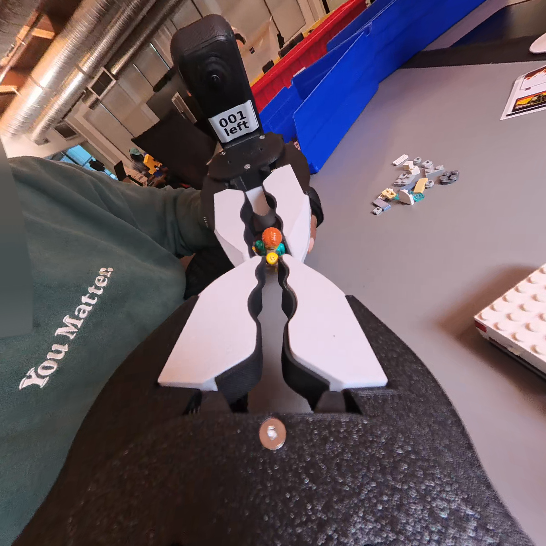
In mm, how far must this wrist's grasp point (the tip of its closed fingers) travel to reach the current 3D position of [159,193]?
381

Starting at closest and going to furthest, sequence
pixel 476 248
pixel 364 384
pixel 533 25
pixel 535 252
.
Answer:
pixel 364 384 → pixel 535 252 → pixel 476 248 → pixel 533 25

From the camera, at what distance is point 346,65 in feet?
1.283

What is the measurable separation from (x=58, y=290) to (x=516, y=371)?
0.367 m

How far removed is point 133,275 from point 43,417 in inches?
6.29

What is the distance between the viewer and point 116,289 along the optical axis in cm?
27.0

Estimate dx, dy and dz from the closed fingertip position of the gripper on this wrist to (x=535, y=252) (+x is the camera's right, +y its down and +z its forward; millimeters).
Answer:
(175, -5, 8)

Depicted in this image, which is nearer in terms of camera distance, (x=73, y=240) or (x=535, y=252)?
(x=535, y=252)

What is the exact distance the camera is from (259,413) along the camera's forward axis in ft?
0.641

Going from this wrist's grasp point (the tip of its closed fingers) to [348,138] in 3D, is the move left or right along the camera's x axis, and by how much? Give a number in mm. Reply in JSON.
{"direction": "right", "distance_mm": 139}

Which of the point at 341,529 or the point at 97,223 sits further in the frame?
the point at 97,223

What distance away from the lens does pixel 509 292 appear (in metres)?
0.129

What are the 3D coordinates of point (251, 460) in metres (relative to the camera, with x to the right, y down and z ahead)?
(-0.004, 0.037, 0.046)

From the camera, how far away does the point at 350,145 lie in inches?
15.79

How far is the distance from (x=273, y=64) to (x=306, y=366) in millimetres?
1149

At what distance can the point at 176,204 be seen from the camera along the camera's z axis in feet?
1.384

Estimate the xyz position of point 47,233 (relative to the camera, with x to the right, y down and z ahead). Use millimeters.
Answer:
(-253, -45, 257)

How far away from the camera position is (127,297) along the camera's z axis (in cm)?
27.6

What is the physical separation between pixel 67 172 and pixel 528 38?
2.068 feet

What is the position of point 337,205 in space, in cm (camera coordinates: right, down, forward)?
(8.8, -9.3, 31.5)

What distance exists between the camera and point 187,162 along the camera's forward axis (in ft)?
3.825

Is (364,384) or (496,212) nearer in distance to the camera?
(364,384)

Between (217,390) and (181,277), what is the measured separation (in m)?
0.343

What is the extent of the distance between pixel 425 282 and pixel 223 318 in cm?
17.1

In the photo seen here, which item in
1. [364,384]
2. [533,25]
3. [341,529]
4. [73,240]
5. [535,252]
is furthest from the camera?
[533,25]

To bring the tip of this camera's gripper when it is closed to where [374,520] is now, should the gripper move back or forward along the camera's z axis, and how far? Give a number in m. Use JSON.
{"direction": "back", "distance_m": 0.106}

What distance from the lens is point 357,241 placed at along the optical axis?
251 millimetres
